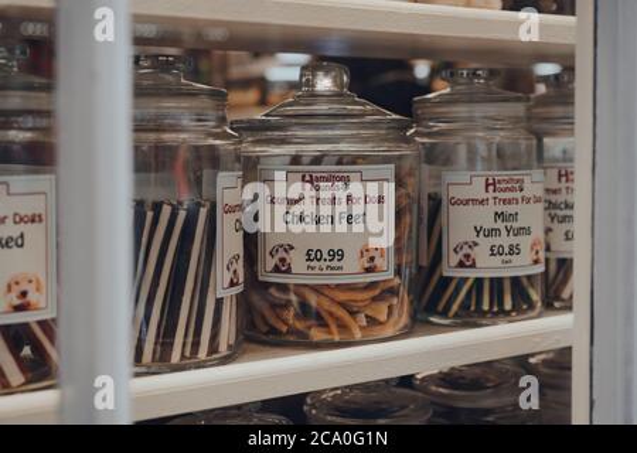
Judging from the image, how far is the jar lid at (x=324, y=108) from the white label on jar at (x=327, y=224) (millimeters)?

Approximately 128mm.

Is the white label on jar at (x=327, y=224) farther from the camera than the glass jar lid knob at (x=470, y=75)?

No.

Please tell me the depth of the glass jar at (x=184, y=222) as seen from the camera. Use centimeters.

Approximately 119.8cm.

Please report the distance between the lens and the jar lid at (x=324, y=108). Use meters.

Approximately 1.311m.

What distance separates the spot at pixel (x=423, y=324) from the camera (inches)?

Approximately 54.0in.

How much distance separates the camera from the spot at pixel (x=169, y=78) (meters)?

Approximately 1.241m.

